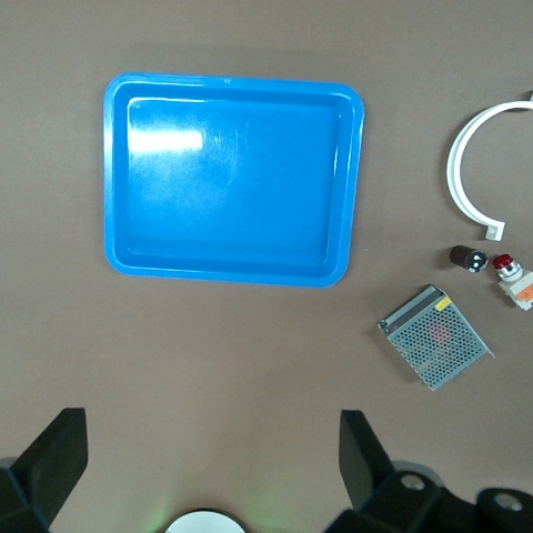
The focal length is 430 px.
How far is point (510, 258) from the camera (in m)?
0.59
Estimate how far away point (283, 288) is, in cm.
62.5
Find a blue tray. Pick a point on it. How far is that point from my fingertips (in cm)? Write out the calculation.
Where the fingertips would meet: pixel (213, 434), depth ≈ 16.4 cm
Blue tray: pixel (234, 81), depth ≈ 53.5 cm
Ahead = object depth - fingertip depth = 53.5 - 16.4 = 37.1 cm
Right of the fingertips ≈ 0.4 cm
Down from the fingertips ≈ -29.9 cm
Total distance = √(ahead² + right² + down²) = √(37.1² + 0.4² + (-29.9)²) = 47.7 cm
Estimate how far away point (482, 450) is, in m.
0.67
